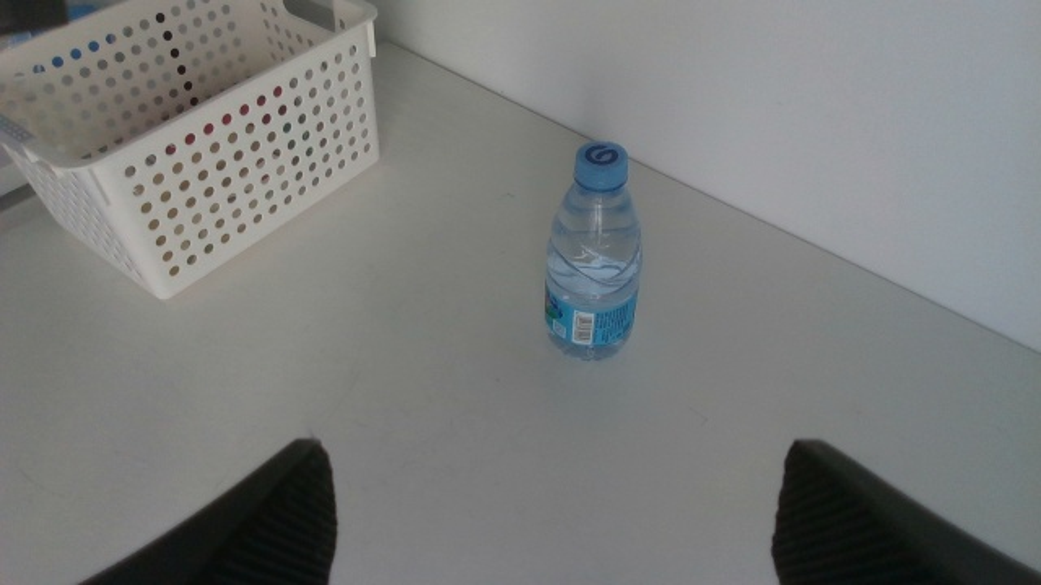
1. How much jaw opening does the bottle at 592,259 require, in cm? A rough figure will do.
Around 6 centimetres, I'd say.
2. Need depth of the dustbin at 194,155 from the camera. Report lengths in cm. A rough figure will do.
Close to 53 centimetres.
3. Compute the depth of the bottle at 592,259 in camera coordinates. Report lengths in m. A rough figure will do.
About 0.46 metres.
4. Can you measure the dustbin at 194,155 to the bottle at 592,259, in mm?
Close to 295 millimetres.
